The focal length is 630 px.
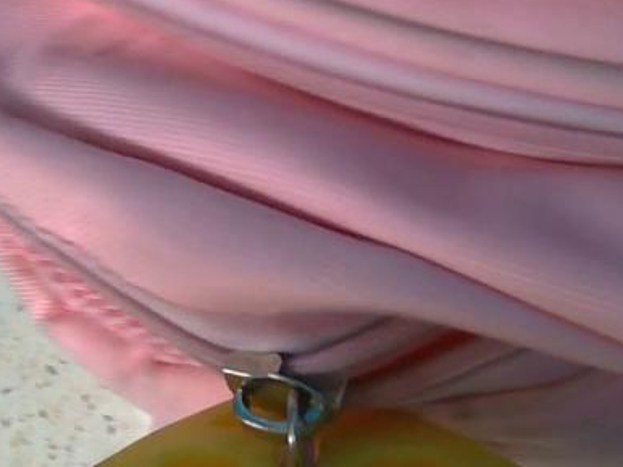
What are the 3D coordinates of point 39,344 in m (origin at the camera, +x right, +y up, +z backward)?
(-0.089, -0.036, -0.207)

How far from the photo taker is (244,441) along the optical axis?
76mm

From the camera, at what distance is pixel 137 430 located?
0.191 m

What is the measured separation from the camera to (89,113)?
8.9cm

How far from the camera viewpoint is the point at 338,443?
7.6 centimetres

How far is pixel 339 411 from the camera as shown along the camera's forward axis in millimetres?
84

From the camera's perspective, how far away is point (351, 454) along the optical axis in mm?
73

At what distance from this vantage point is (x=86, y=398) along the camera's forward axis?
0.654 ft

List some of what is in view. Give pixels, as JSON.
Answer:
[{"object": "zip ring", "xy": [281, 406]}]

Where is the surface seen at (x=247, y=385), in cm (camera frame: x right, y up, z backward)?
(-0.8, -1.9, -8.1)

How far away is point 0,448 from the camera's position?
210 mm
